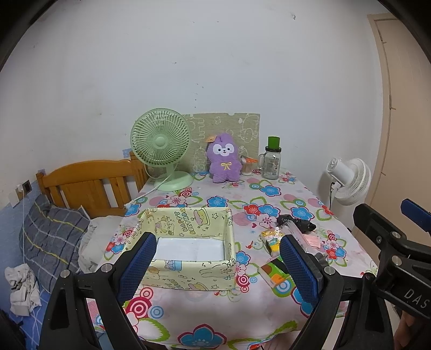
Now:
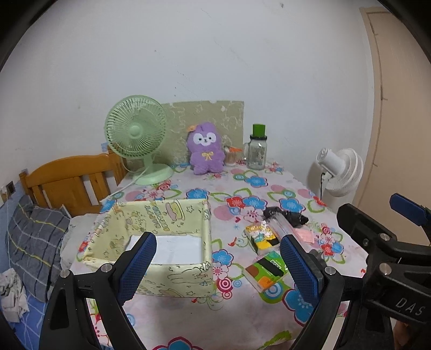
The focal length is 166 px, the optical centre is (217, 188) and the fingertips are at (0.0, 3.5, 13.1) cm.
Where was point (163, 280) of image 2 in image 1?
[195, 274]
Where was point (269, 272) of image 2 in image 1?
[280, 270]
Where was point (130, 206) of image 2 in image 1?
[160, 212]
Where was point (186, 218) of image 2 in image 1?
[211, 223]
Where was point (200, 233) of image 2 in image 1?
[222, 237]
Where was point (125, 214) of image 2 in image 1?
[155, 218]
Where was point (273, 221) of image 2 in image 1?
[285, 228]
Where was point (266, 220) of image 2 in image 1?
[279, 227]
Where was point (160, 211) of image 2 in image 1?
[188, 217]
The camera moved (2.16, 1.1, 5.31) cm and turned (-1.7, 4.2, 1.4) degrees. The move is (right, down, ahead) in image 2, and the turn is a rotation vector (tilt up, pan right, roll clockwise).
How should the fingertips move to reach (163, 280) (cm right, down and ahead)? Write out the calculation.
Match in image 1: (195, 274)
Lens distortion: too large to triangulate
Depth ≈ 18.8 cm
Right of the camera ≈ -7.1 cm
Down from the camera ≈ 12.3 cm
Offset = (right, down, depth) - fingertips = (-7.1, 12.3, 18.8) - (0.0, 3.5, 13.1) = (-7.1, 8.8, 5.7) cm
If I closed now, would that point be between the fingertips? no
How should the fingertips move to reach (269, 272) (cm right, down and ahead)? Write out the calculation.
Match in image 1: (280, 270)
Lens distortion: too large to triangulate
Depth ≈ 24.5 cm
Right of the camera ≈ 8.8 cm
Down from the camera ≈ 14.2 cm
Offset = (right, down, depth) - fingertips = (8.8, 14.2, 24.5) - (0.0, 3.5, 13.1) = (8.8, 10.7, 11.4) cm
If I closed now, would that point be between the fingertips? no
